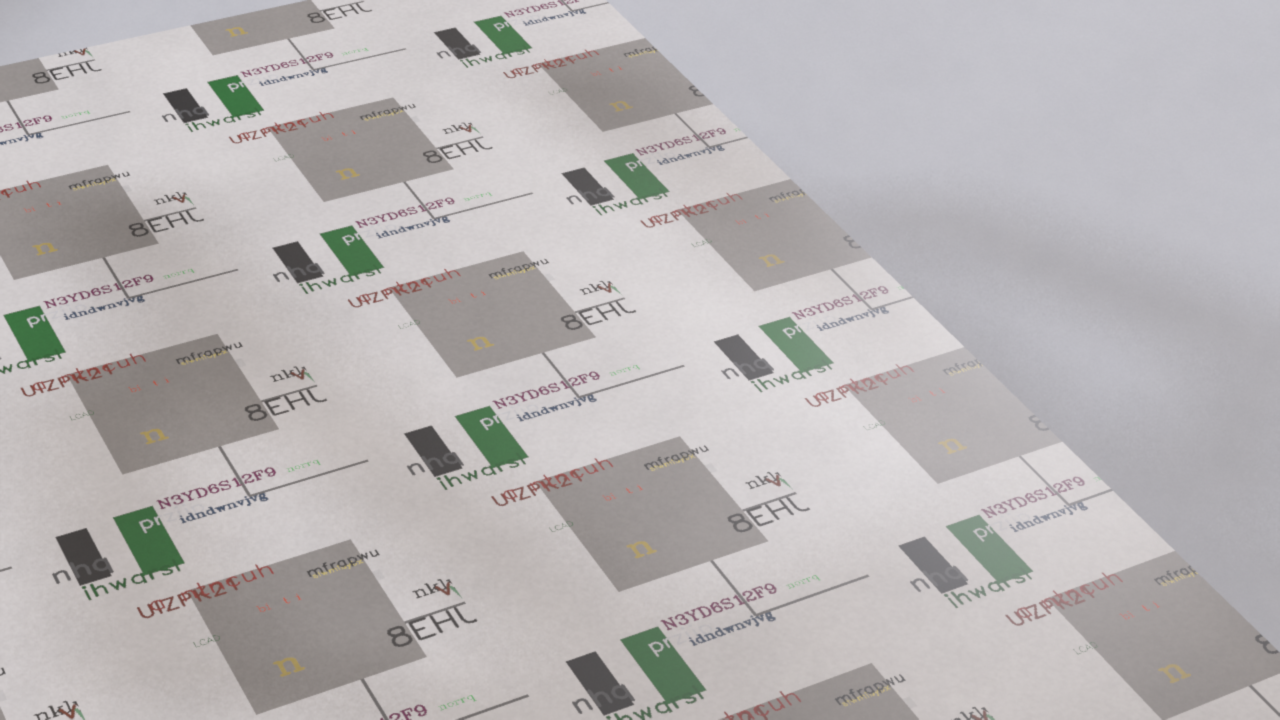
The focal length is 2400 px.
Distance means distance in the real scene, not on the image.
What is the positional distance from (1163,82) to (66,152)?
19.9 centimetres

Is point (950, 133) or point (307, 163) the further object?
point (950, 133)

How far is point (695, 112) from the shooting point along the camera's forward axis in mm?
410

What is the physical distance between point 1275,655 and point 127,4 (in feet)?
0.824

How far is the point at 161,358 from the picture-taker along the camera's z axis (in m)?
0.350

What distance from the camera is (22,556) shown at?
1.035ft

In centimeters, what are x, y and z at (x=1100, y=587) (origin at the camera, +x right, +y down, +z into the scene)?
(6.1, 3.0, 31.9)

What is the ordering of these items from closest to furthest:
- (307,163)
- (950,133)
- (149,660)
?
(149,660), (307,163), (950,133)

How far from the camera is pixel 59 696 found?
296 millimetres

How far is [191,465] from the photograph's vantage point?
1.087 ft

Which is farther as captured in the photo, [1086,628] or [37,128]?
[37,128]

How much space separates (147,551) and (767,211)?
121mm

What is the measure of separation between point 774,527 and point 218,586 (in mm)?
75

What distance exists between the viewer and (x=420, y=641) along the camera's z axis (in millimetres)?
306

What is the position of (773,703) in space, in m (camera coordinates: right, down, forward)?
(0.017, 0.043, 0.300)

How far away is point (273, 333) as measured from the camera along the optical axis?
35.6 centimetres

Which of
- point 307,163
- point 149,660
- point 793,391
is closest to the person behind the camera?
point 149,660

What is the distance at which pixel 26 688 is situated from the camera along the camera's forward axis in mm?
297

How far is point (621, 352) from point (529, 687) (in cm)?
7.1

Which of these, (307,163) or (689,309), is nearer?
(689,309)

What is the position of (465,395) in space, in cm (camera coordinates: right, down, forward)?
(-2.5, 0.5, 34.6)

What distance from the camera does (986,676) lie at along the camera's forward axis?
30.5 cm

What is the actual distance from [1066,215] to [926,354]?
2.47 inches
